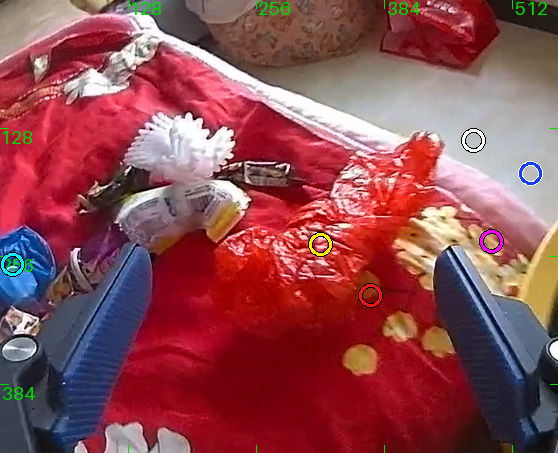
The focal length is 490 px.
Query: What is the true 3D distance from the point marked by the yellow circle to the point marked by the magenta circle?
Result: 4.4 inches
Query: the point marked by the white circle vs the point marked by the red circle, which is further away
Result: the point marked by the white circle
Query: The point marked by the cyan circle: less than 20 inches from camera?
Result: yes
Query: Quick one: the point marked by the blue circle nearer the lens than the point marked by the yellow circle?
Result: no
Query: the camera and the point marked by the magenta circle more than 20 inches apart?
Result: no
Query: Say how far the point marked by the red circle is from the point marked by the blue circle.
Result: 33.6 inches
